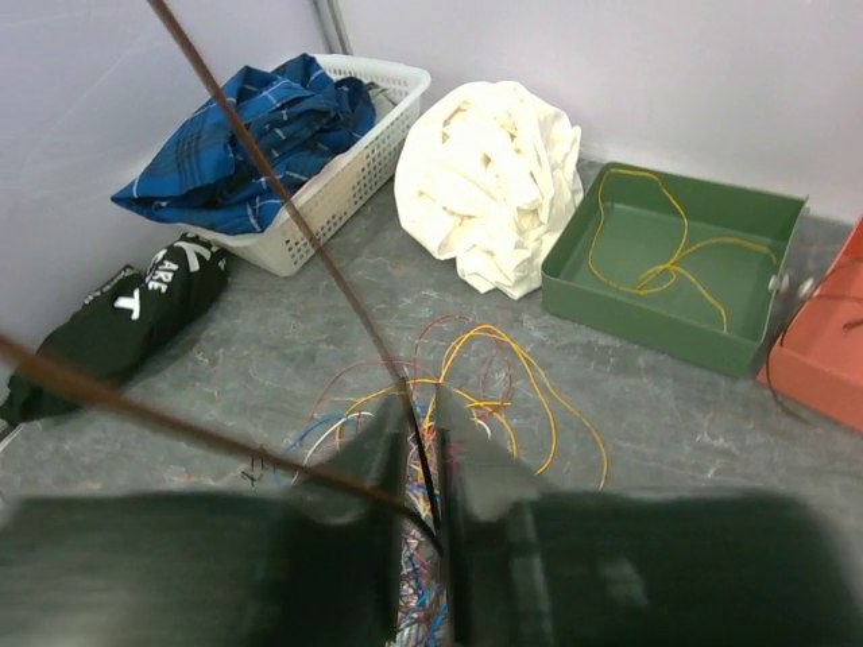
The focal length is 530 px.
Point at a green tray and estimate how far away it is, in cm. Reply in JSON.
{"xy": [676, 322], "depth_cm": 44.9}
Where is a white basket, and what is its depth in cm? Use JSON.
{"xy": [348, 181], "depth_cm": 63.1}
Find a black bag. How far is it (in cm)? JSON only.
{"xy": [127, 320], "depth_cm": 57.8}
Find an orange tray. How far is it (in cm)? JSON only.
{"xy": [816, 370], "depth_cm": 40.1}
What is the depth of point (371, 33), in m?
0.78
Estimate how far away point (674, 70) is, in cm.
56.2
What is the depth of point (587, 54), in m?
0.61
